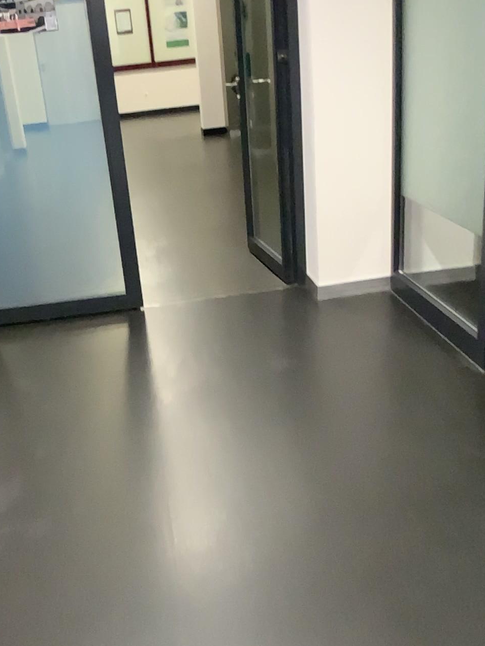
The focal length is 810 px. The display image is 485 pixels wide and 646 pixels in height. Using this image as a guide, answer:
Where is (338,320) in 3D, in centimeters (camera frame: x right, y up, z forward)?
(48, 1, 406)

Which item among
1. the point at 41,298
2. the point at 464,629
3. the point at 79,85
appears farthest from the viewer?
the point at 41,298

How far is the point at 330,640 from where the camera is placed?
6.38 feet

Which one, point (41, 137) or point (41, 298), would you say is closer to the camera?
point (41, 137)

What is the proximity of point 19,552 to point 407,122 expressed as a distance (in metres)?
2.93

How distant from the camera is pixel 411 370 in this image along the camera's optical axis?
11.3ft

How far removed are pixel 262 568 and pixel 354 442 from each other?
2.55ft

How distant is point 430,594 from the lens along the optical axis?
82.2 inches

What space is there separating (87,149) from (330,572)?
9.08 feet

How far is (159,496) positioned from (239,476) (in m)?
0.28

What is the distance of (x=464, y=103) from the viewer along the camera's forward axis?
13.0 feet

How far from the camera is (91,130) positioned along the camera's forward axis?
165 inches

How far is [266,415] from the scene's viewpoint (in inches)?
122

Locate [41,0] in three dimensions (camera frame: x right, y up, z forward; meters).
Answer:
(-0.97, 1.55, 3.95)

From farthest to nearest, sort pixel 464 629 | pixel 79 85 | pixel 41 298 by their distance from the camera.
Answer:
pixel 41 298 → pixel 79 85 → pixel 464 629

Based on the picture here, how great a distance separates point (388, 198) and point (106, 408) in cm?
194

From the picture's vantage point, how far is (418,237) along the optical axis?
4396 millimetres

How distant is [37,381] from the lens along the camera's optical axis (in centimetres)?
358

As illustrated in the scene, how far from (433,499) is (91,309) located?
2466 mm

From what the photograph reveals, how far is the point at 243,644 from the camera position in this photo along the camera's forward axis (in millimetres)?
1947

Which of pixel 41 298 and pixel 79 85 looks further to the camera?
pixel 41 298

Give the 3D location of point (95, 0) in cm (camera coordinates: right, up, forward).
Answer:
(-72, 156, 399)
